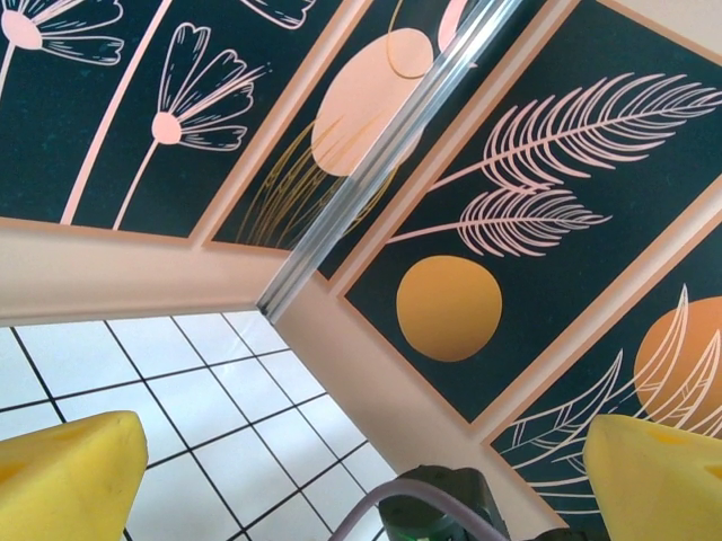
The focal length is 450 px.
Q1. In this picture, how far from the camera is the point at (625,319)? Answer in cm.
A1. 63.2 cm.

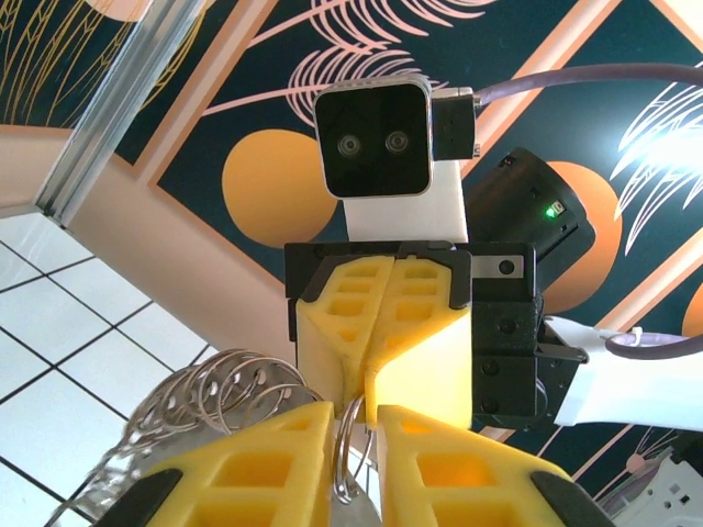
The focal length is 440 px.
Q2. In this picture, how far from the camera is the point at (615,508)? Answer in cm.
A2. 70.9 cm.

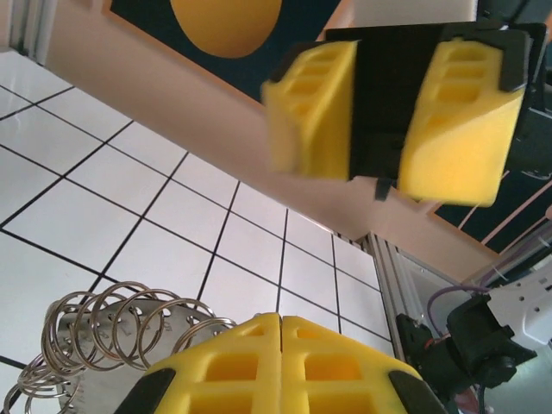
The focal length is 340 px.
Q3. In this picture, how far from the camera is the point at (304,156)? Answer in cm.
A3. 9.9 cm.

